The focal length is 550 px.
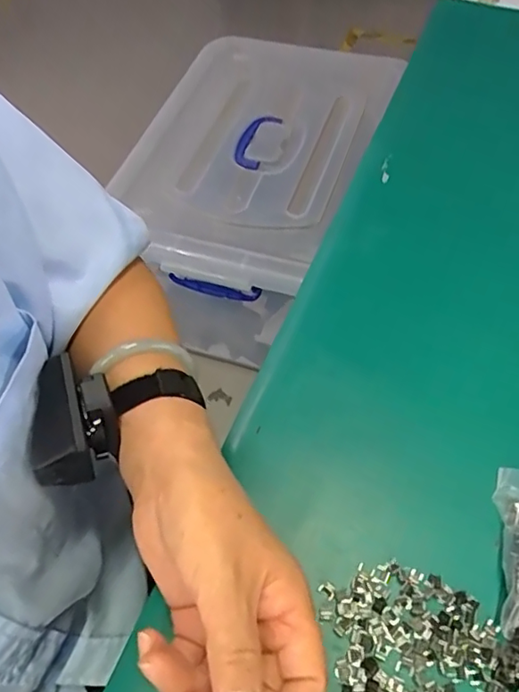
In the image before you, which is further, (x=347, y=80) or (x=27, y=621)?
(x=347, y=80)

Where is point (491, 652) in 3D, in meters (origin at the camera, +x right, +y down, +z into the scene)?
(0.116, 0.152, 0.274)

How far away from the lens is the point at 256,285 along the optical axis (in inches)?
34.26

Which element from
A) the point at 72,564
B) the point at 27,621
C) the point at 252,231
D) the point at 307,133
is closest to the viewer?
the point at 27,621

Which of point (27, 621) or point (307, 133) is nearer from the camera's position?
point (27, 621)

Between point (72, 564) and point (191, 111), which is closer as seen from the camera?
point (72, 564)

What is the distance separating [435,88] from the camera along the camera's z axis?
0.83m

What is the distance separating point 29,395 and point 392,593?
218 mm

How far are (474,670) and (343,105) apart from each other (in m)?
1.03

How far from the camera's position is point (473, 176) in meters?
0.97

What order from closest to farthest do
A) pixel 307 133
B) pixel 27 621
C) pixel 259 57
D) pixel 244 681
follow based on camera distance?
pixel 244 681 → pixel 27 621 → pixel 307 133 → pixel 259 57

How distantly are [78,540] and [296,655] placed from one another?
0.16m

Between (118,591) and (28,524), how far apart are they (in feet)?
0.46

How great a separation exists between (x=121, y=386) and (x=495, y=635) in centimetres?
23.3

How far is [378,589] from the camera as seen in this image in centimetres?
29.2

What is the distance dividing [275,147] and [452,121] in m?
0.32

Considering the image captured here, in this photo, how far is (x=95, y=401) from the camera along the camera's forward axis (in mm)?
289

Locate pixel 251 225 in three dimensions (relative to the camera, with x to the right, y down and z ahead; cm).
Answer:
(-1.3, -20.4, 93.3)

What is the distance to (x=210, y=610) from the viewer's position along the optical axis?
0.23 metres

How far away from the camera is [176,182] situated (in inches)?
41.03

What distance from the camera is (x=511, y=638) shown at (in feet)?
0.89

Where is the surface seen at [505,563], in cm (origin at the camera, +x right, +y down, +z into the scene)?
(13.1, 11.6, 29.4)

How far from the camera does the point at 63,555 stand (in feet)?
1.05
